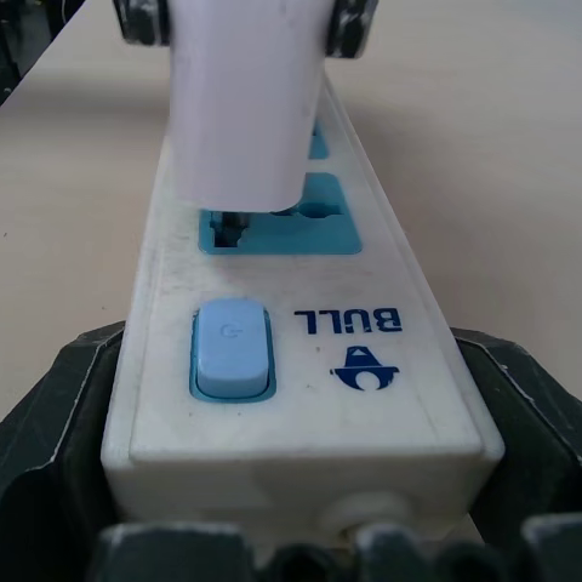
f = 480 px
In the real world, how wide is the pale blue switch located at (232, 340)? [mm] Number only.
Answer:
11
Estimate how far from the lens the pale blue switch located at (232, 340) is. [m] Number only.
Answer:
0.071
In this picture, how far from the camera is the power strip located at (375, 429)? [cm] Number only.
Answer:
6.4
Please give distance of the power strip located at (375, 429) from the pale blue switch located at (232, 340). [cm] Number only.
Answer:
2.3
